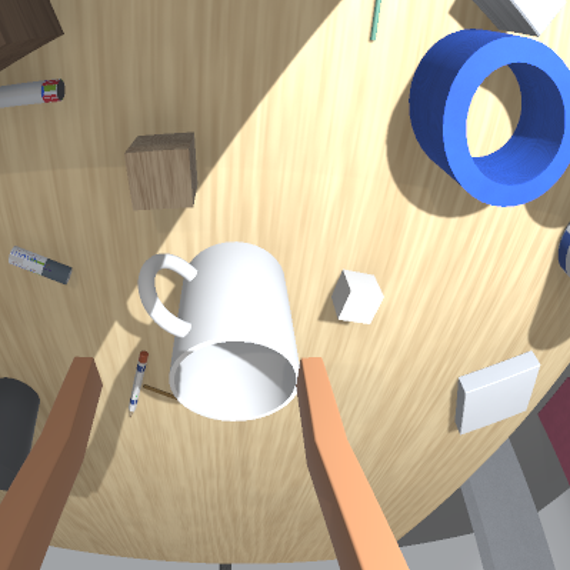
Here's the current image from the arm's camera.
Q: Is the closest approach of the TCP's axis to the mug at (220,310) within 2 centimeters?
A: no
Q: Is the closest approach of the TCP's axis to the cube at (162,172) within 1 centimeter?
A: no
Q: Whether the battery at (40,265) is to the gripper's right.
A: no
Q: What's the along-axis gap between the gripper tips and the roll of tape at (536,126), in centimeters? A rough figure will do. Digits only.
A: 15
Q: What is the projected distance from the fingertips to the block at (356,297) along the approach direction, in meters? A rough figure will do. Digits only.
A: 0.14
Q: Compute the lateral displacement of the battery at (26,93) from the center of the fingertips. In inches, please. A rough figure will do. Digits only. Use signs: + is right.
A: -4
